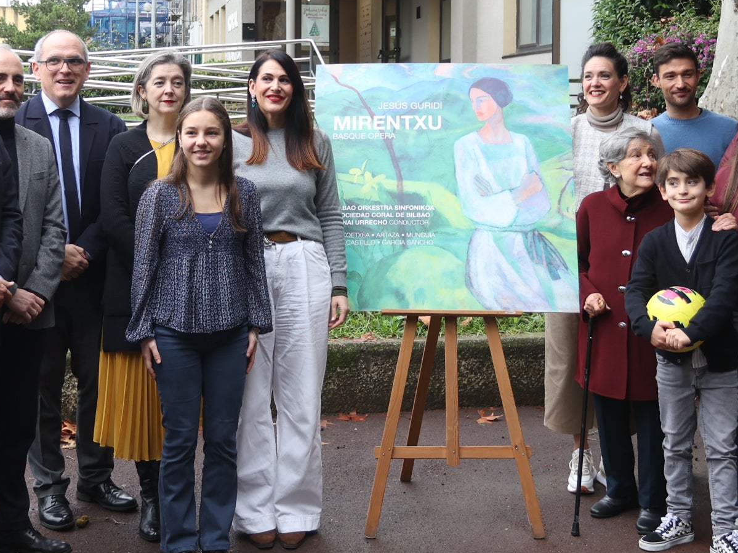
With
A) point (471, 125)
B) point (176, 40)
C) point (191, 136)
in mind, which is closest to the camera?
point (191, 136)

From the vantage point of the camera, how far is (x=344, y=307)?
16.3 feet

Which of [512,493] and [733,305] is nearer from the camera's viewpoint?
[733,305]

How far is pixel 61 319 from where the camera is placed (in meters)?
5.16

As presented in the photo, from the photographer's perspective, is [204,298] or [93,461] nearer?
[204,298]

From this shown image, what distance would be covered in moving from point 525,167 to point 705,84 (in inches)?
260

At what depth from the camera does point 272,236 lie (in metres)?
4.88

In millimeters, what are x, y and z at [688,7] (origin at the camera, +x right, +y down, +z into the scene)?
(3847, -3253, 13304)

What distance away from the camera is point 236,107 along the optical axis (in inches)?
539

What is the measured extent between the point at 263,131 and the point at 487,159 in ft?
3.53

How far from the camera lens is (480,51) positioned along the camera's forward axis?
21.0 metres

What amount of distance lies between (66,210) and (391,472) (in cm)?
221

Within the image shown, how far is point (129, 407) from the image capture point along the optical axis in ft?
16.2

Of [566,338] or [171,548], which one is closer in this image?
[171,548]

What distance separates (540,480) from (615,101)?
1.96 metres

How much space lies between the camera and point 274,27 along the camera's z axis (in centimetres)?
3046

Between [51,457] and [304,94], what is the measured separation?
2037mm

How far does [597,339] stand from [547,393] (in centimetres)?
83

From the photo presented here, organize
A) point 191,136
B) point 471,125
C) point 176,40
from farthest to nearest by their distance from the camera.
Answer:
1. point 176,40
2. point 471,125
3. point 191,136

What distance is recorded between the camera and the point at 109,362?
4.94 meters

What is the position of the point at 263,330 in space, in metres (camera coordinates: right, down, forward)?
(-0.44, 0.22, 4.67)

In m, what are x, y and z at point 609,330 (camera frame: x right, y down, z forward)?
(1.09, 0.23, 5.14)

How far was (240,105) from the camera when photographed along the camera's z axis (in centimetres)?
1382
